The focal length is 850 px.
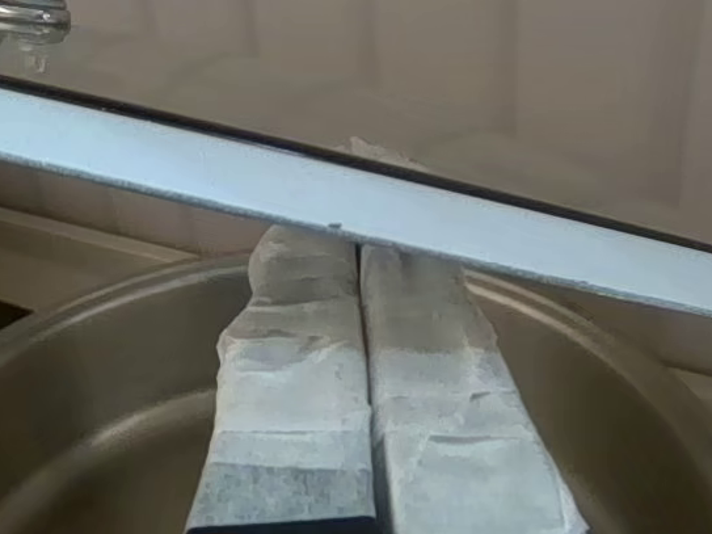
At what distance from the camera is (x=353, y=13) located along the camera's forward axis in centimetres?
43.3

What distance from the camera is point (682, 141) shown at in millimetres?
391

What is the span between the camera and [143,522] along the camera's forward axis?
0.383 m

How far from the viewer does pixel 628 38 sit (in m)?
0.377

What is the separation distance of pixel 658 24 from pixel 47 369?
313 mm

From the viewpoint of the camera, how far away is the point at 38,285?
0.607 meters

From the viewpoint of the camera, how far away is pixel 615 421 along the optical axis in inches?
13.24

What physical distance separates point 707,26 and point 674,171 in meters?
0.069

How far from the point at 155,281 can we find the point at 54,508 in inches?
4.51

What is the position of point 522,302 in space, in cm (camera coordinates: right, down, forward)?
(6.8, 1.4, 36.2)

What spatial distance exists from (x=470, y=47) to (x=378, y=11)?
0.051 meters

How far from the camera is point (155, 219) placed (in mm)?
568

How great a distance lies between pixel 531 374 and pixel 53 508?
22.3 cm

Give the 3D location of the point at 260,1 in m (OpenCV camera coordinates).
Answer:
(-0.054, -0.146, 0.456)

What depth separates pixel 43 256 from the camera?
0.631m

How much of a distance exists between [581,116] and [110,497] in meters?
0.286

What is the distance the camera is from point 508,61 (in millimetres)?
410

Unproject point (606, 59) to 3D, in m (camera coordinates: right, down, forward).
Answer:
(0.112, -0.094, 0.387)
